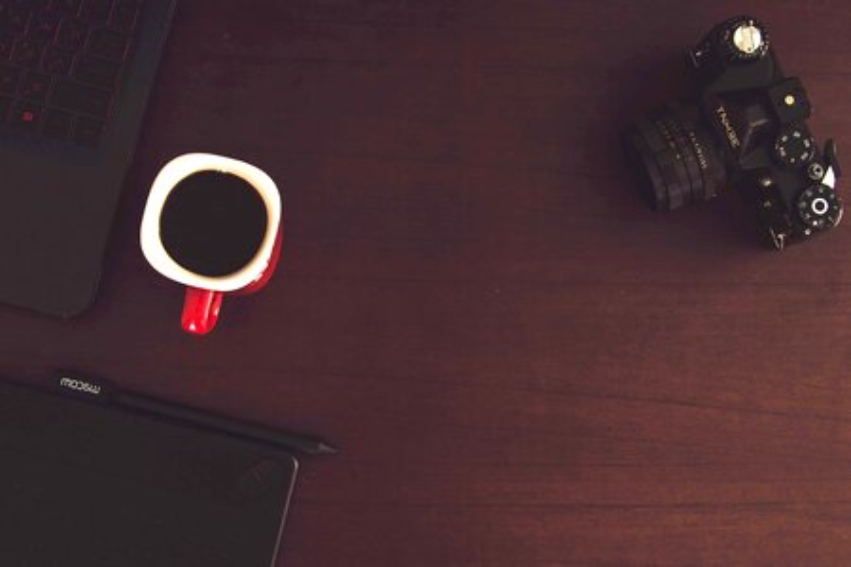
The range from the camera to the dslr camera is 82.1 cm.
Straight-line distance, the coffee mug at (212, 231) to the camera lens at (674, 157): 25.1 cm.
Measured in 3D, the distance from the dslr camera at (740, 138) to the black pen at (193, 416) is 33.5 cm.
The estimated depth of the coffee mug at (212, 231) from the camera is 79.7 cm.
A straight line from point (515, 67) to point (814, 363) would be 23.9 cm long.
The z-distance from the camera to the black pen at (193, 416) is 82.8 cm.
